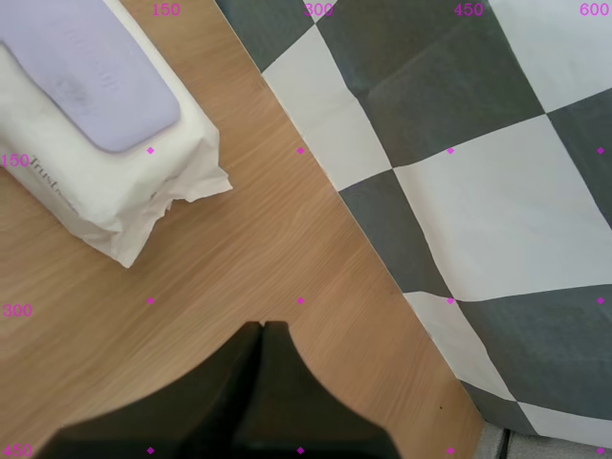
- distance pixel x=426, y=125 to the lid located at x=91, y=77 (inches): 9.5
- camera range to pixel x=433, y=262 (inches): 15.6
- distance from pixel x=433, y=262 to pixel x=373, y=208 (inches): 3.5
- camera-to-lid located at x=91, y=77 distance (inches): 8.6
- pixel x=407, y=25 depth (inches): 10.5
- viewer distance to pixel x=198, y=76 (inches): 13.8
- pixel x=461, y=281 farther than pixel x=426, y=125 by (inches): 2.9
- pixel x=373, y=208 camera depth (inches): 16.5
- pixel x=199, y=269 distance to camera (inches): 12.4
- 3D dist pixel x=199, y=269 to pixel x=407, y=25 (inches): 9.8
